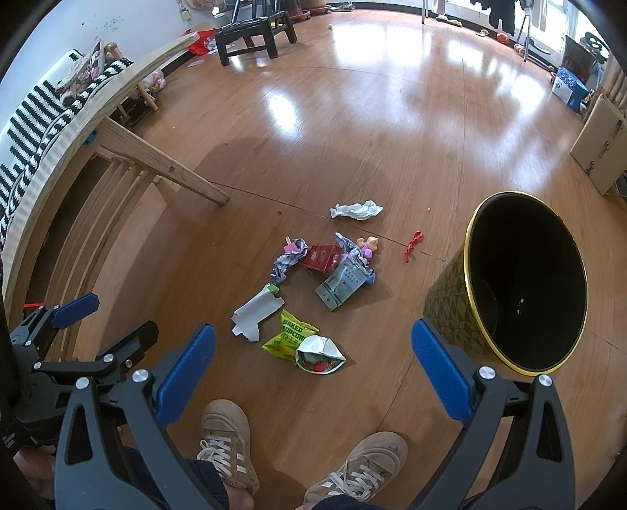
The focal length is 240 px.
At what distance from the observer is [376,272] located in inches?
19.19

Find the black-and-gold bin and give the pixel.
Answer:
(525, 283)

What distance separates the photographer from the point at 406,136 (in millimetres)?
626

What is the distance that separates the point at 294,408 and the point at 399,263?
366 mm

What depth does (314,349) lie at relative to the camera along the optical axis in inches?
15.48

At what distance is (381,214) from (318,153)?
0.865 feet

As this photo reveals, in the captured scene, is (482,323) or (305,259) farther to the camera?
(305,259)

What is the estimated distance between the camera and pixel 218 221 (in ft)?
1.980

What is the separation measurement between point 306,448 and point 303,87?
1178 mm

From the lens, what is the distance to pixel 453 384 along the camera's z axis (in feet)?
0.233

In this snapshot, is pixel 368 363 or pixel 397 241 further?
pixel 397 241

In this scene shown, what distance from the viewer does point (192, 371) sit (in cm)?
8.6

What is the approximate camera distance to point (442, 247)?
483mm

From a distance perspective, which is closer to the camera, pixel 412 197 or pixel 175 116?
pixel 412 197

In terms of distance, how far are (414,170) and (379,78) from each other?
0.569 m

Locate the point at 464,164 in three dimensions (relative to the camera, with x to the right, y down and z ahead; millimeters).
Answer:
(432, -268, 559)

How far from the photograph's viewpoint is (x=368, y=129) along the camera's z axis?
25.81 inches

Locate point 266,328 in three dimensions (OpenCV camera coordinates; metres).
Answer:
(-0.099, 0.148, 0.477)
